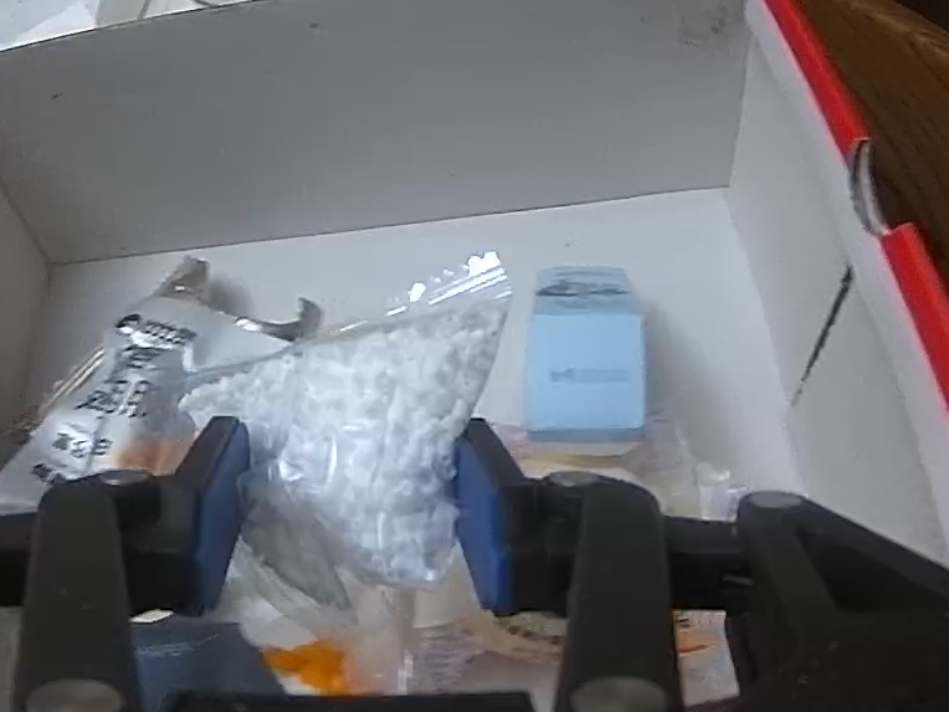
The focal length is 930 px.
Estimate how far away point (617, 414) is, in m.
0.219
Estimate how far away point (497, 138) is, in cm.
32.5
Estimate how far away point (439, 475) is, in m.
0.134
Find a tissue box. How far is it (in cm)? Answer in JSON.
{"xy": [581, 351], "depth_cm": 22.9}
